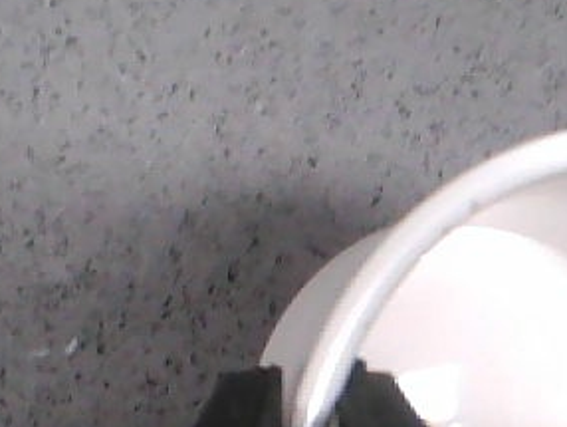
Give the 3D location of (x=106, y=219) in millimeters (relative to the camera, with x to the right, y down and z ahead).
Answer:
(-46, 2, 253)

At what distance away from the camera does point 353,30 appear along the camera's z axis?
0.927ft

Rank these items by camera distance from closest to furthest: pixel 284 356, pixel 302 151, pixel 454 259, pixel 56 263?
pixel 454 259
pixel 284 356
pixel 56 263
pixel 302 151

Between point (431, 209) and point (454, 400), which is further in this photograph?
point (454, 400)

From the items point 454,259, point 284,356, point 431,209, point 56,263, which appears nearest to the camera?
point 431,209

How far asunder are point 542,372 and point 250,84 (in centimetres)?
12.5

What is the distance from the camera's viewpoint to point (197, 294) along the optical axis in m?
0.251

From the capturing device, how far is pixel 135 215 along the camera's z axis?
0.835 feet

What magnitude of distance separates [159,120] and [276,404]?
0.530 feet

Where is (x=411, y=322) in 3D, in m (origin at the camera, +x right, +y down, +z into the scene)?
(0.024, 0.020, 0.181)

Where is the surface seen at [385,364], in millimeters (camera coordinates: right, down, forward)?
(19, 28, 180)

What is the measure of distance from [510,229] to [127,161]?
116 millimetres

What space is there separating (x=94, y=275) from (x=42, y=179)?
0.029m

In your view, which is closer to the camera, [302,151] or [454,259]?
[454,259]

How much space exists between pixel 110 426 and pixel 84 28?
107 mm

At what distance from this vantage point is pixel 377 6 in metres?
0.286

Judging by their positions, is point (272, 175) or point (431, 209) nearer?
point (431, 209)

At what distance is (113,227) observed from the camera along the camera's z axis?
25.2 centimetres

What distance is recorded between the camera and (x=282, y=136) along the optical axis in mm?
269

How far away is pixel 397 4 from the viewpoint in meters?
0.288

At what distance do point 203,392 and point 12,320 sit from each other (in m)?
0.050

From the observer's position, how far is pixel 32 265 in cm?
24.6

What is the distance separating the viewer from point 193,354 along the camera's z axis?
24.7 cm
